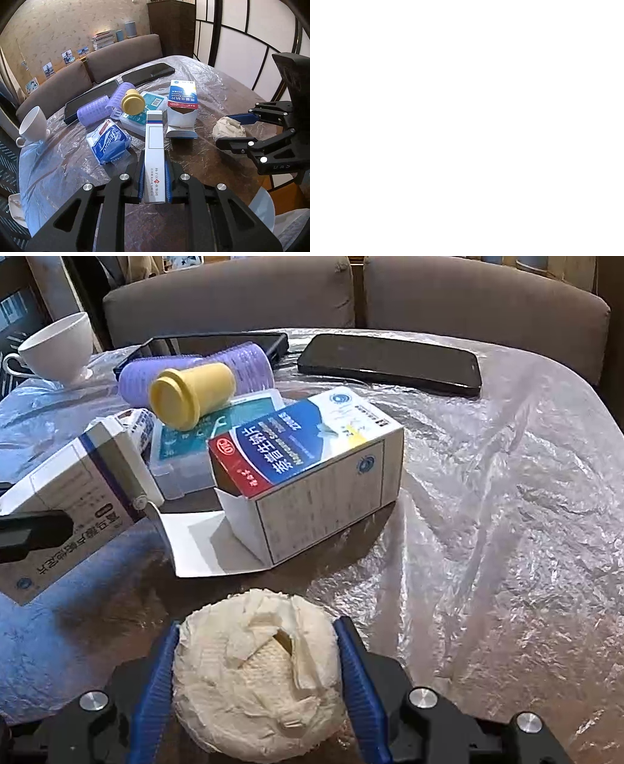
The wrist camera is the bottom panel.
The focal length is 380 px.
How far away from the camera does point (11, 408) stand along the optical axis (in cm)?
35.6

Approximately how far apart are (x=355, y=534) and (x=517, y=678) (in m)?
0.11

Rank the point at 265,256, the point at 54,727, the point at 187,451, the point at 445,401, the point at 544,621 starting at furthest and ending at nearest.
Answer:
the point at 265,256 > the point at 445,401 > the point at 187,451 > the point at 544,621 > the point at 54,727

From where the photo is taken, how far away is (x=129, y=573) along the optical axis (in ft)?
0.60

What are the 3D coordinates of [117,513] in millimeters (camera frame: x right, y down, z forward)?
(-85, 0, 150)

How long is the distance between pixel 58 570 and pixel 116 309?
1483mm

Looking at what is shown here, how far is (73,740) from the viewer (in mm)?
52

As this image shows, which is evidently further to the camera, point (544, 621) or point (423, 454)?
point (423, 454)

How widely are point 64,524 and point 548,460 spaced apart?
284mm

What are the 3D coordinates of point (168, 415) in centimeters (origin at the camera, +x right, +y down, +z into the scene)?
(-8.2, -5.7, 20.3)

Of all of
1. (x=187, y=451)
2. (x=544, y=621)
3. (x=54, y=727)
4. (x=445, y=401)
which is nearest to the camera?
(x=54, y=727)

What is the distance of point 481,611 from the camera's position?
15.8cm

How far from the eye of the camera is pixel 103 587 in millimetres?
176

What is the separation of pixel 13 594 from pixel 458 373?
0.34 m

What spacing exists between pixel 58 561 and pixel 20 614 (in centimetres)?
6.9

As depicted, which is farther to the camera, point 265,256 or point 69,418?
point 265,256

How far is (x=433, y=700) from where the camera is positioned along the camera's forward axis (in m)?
0.07

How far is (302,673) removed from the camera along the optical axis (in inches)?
3.89

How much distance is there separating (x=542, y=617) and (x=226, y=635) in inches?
5.79

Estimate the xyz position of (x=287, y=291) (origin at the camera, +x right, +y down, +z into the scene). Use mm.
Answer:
(-59, -754, 1142)

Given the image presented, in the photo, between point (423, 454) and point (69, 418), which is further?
point (69, 418)

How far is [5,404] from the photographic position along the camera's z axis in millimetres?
369

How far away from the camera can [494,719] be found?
0.12 m
